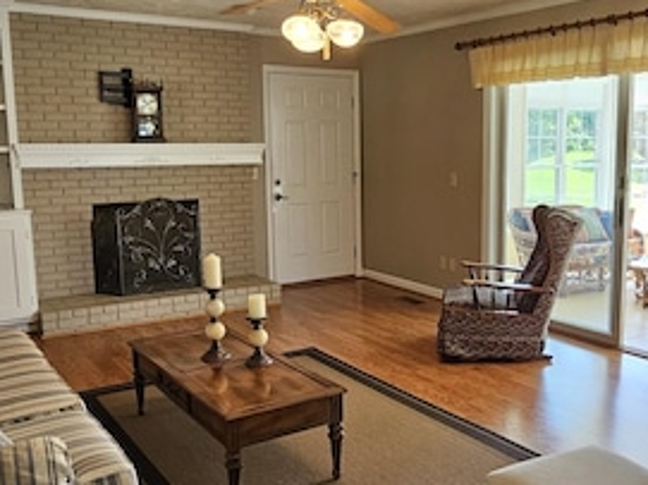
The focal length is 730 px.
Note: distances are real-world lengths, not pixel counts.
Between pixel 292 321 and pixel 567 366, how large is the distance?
2.19 meters

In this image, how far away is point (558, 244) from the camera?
445cm

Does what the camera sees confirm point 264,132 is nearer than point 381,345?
No

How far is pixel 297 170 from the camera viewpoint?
692cm

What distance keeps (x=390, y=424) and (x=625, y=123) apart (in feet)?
8.19

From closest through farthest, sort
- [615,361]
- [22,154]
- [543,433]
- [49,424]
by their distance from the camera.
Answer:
[49,424] < [543,433] < [615,361] < [22,154]

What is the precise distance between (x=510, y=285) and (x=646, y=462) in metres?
1.61

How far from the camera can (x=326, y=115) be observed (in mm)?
7020

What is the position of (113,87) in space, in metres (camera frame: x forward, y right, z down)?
(6.07, -1.64, -1.23)

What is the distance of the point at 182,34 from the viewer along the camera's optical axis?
6306mm

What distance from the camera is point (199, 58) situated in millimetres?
6400

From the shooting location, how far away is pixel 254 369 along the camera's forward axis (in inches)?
128

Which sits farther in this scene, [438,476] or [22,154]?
[22,154]

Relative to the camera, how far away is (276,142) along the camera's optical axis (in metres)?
6.76

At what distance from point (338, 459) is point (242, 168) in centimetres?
406

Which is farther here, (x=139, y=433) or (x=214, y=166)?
(x=214, y=166)

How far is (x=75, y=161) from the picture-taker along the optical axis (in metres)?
5.83

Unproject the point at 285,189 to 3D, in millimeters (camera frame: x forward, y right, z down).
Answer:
(6885, -324, -482)

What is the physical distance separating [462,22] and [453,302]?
238 centimetres

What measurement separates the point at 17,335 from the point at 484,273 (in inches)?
131

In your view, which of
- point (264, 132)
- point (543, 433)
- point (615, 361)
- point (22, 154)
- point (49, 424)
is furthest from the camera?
point (264, 132)

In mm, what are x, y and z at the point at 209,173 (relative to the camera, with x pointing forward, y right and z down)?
(6561, -971, -600)

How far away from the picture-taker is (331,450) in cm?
327
